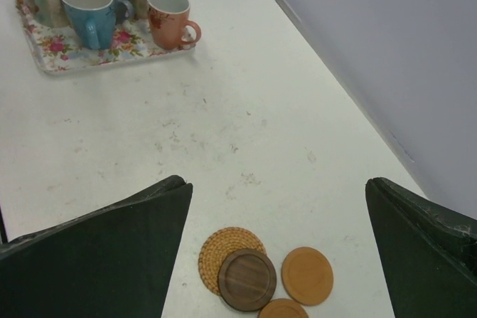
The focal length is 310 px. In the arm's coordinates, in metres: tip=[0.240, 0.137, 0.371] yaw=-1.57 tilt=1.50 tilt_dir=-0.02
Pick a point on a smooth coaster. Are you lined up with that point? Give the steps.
Smooth coaster: at (306, 272)
Where the gripper would land if lowered straight down: (196, 303)
Gap right in the image ≈ 0.168 m
Gap up in the image ≈ 0.055 m
Image right, in the arm's axes = (cos(yaw), sin(yaw)) = (cos(-1.57), sin(-1.57)) = (0.001, -1.000)
Image up, in the arm's axes = (-sin(yaw), cos(yaw)) = (1.000, 0.001)
Move = gap right × image right + gap up × image up = 0.168 × (0.001, -1.000) + 0.055 × (1.000, 0.001) = (0.055, -0.168) m
Target = tip + move = (0.240, 0.137) + (0.055, -0.168) = (0.295, -0.031) m
Distance to move = √(0.055² + (-0.168)²) = 0.177 m
Lined up (within 0.02 m)? 0.177 ≥ 0.02, so no
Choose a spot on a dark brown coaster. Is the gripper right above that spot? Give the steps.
Dark brown coaster: at (248, 274)
Where the gripper would land if lowered straight down: (196, 303)
Gap right in the image ≈ 0.069 m
Gap up in the image ≈ 0.041 m
Image right, in the arm's axes = (cos(yaw), sin(yaw)) = (cos(-1.57), sin(-1.57)) = (0.001, -1.000)
Image up, in the arm's axes = (-sin(yaw), cos(yaw)) = (1.000, 0.001)
Move = gap right × image right + gap up × image up = 0.069 × (0.001, -1.000) + 0.041 × (1.000, 0.001) = (0.041, -0.069) m
Target = tip + move = (0.240, 0.137) + (0.041, -0.069) = (0.281, 0.068) m
Distance to move = √(0.041² + (-0.069)²) = 0.080 m
Lined up (within 0.02 m)? 0.080 ≥ 0.02, so no
